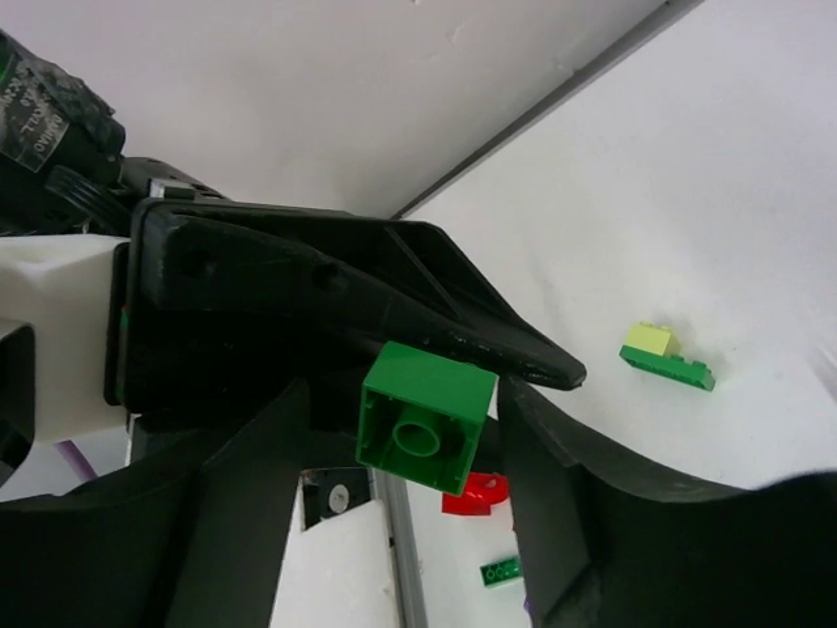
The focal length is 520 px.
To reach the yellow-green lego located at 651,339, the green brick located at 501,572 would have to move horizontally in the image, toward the right.
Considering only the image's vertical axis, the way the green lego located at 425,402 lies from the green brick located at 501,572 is up.
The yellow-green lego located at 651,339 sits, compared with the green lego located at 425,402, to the right in the photo.
